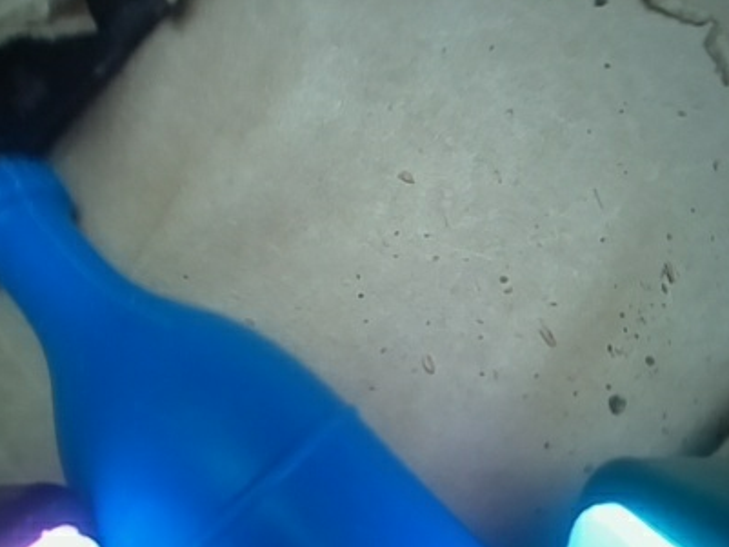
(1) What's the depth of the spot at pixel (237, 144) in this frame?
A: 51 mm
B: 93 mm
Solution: B
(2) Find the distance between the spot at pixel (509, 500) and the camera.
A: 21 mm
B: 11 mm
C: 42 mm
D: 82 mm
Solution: D
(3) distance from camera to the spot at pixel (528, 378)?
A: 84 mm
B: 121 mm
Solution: A
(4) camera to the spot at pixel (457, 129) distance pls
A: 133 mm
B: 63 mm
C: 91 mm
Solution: C
